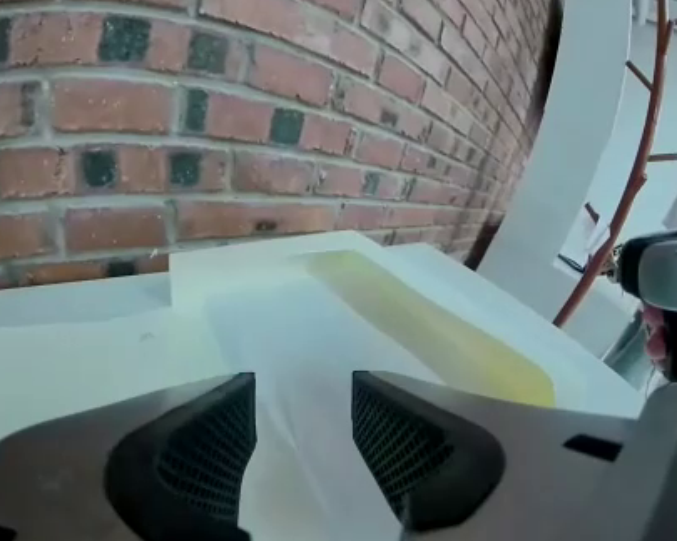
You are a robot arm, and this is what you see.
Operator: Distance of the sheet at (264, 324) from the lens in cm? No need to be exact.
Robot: 22 centimetres.
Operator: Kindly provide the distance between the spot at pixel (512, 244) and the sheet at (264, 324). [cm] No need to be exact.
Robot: 99 centimetres.
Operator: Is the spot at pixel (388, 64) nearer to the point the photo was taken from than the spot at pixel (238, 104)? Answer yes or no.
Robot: No.
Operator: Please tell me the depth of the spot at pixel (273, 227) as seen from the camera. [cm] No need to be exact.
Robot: 33 centimetres.
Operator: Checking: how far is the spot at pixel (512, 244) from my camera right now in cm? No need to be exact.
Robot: 88 centimetres.
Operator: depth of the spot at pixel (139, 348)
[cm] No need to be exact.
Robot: 16 centimetres.
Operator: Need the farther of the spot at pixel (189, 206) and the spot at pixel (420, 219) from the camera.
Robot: The spot at pixel (420, 219).
